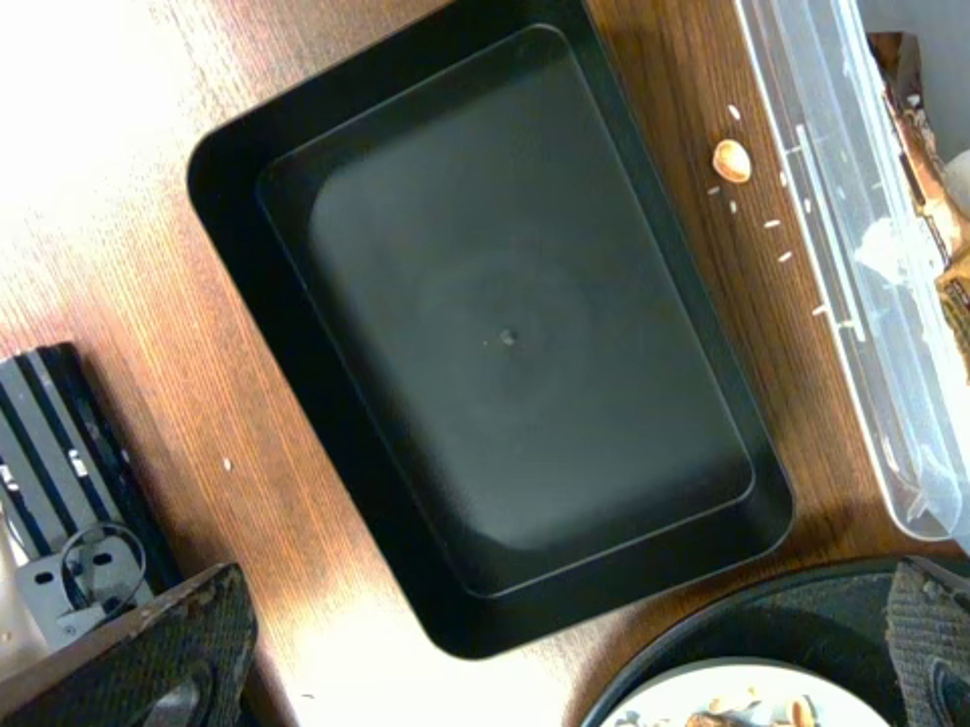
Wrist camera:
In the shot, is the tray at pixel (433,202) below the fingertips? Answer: no
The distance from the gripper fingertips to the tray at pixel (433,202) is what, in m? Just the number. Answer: 0.25
